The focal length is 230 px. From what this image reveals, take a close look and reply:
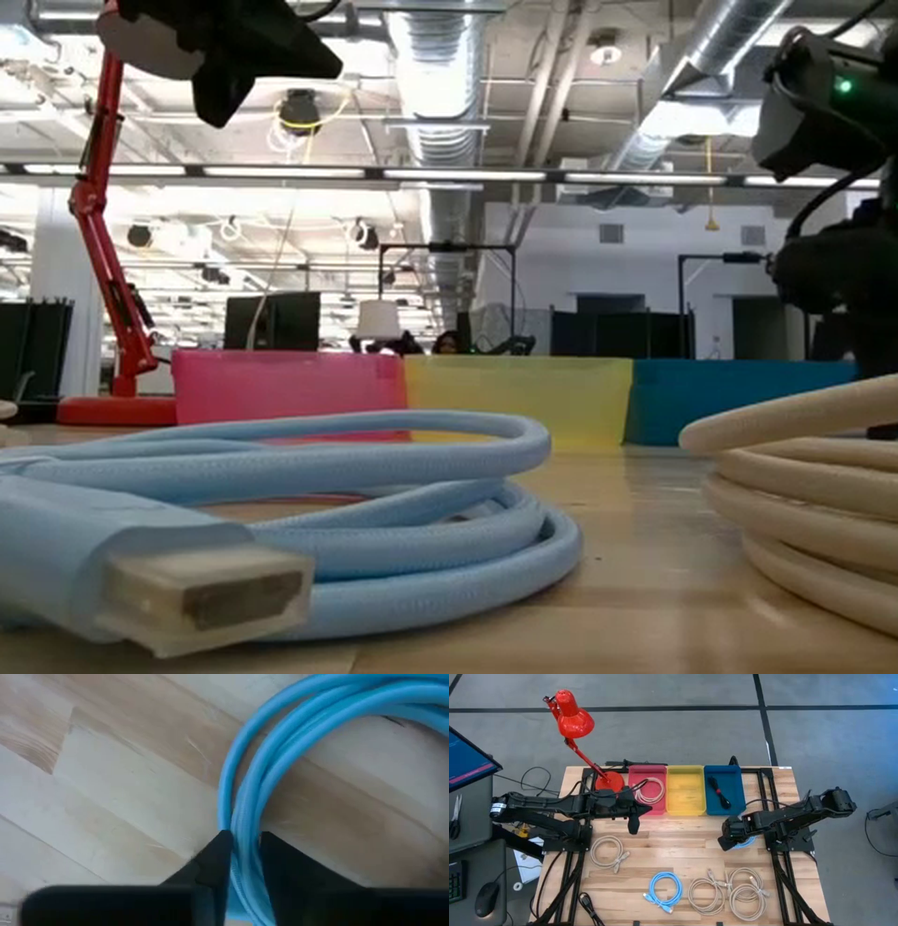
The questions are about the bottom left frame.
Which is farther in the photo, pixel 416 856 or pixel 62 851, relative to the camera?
pixel 62 851

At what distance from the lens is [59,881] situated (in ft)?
0.50

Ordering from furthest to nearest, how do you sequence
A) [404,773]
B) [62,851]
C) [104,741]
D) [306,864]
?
[62,851] > [104,741] > [404,773] > [306,864]

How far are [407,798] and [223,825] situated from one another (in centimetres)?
8.6

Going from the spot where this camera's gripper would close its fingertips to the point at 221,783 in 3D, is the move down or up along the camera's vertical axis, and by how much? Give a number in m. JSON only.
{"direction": "up", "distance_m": 0.028}

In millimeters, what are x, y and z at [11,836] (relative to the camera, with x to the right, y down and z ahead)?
(-142, 23, 150)

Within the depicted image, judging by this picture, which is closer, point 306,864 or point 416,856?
point 306,864

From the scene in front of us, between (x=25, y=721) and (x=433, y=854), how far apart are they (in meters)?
0.22

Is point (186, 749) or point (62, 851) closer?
point (186, 749)

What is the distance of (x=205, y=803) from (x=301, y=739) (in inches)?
2.19

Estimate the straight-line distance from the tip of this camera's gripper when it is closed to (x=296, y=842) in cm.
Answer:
2.7

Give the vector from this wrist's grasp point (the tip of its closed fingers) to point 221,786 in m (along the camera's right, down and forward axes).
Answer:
(-0.013, -0.026, 0.004)

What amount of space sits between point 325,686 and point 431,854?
92mm

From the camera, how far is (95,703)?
12.0cm

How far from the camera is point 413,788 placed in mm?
101

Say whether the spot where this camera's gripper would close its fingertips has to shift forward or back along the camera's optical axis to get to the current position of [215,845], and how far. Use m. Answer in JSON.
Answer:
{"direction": "back", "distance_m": 0.022}

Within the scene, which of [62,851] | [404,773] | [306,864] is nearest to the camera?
[306,864]

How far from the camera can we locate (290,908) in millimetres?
70

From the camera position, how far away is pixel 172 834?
0.13 m

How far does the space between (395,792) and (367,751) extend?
0.075 ft

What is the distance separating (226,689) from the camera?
107 mm

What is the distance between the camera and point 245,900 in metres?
0.11

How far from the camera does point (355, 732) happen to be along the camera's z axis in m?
0.10

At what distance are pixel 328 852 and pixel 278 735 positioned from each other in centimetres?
6.3

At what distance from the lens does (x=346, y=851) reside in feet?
0.37

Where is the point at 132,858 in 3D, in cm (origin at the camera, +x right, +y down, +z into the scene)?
(-5.6, 3.4, 13.7)

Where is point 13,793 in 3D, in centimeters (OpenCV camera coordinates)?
(-13.3, -0.5, 14.2)
